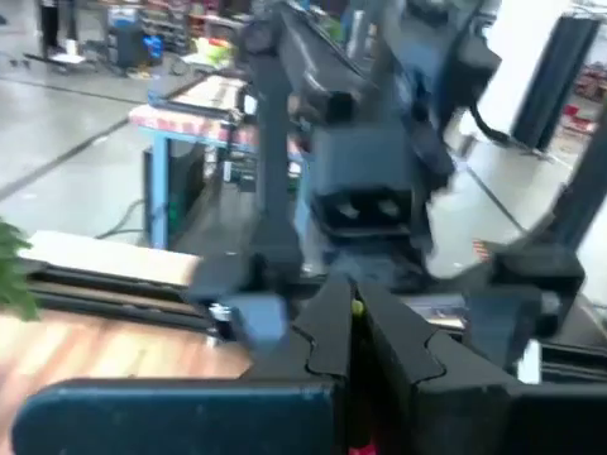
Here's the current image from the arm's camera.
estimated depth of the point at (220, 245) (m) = 2.1
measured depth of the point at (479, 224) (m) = 3.2
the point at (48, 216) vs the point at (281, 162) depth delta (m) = 1.9
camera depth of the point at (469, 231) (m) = 3.0
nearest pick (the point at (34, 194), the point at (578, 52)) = point at (34, 194)
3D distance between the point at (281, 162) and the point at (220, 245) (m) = 1.7
